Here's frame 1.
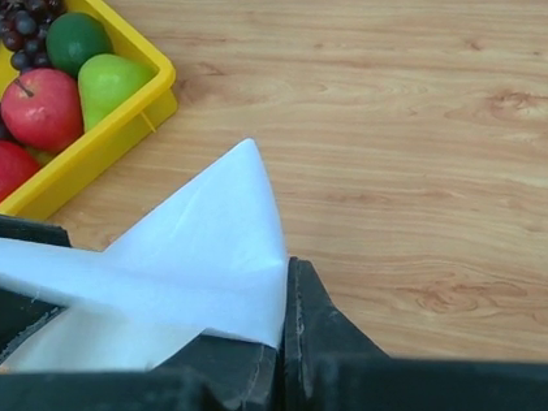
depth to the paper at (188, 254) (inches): 5.5
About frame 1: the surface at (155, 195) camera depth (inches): 20.8
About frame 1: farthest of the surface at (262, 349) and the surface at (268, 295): surface at (268, 295)
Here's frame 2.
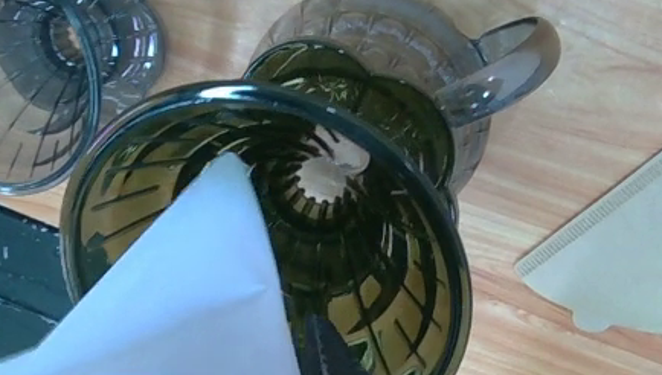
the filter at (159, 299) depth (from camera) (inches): 4.7
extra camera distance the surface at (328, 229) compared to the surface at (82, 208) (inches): 2.2
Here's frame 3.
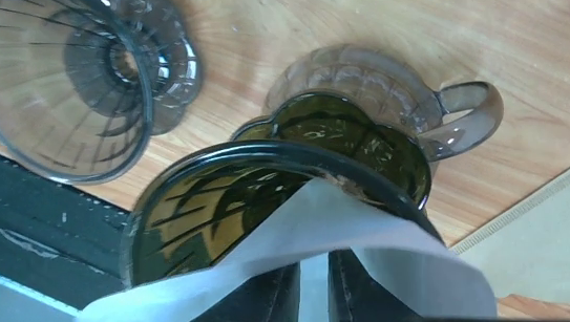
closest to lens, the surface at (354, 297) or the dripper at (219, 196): surface at (354, 297)
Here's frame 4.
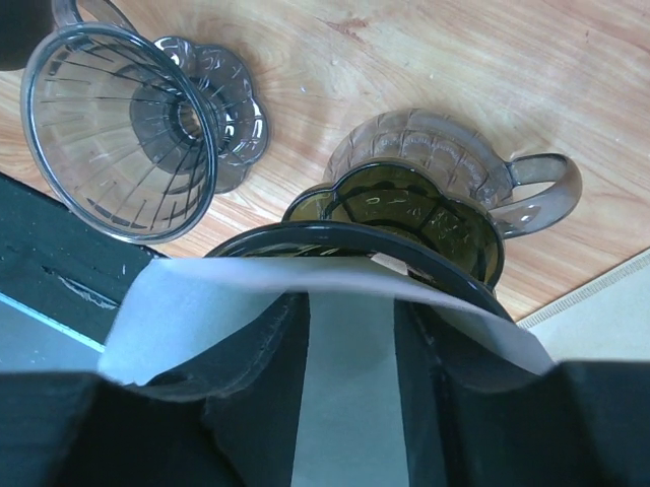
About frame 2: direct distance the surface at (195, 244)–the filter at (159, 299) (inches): 0.7
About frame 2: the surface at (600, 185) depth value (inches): 12.1
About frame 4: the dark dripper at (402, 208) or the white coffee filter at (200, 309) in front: white coffee filter
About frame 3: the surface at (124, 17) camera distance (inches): 11.0
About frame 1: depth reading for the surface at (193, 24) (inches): 24.0
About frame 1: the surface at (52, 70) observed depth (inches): 21.0
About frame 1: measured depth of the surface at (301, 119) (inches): 20.9
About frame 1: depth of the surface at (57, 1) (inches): 24.2
